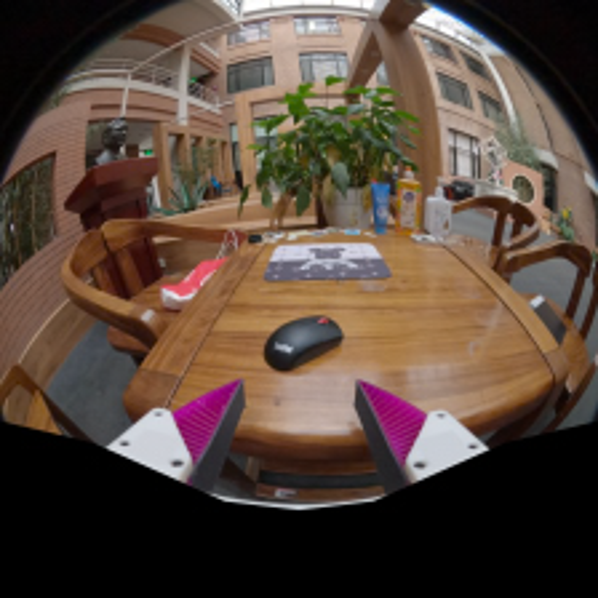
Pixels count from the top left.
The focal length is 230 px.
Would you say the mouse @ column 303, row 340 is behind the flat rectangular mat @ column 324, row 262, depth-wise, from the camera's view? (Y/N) N
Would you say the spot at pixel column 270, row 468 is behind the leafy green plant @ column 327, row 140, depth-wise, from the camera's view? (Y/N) N
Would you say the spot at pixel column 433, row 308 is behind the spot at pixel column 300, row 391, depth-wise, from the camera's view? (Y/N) Y
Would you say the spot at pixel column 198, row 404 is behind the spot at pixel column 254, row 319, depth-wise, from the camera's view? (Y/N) N
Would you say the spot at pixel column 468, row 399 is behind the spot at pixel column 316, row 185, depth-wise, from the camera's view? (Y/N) N
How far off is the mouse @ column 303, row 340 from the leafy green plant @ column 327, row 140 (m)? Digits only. 1.032
